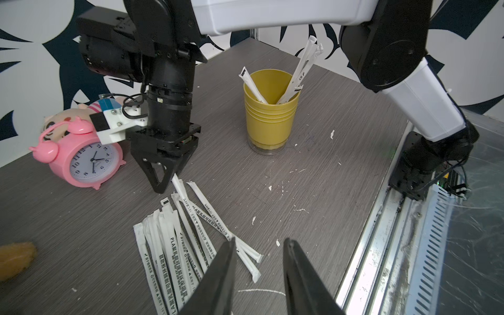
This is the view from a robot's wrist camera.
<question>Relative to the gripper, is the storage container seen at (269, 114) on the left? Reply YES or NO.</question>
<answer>NO</answer>
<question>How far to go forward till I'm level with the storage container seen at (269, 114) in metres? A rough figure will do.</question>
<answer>about 0.27 meters</answer>
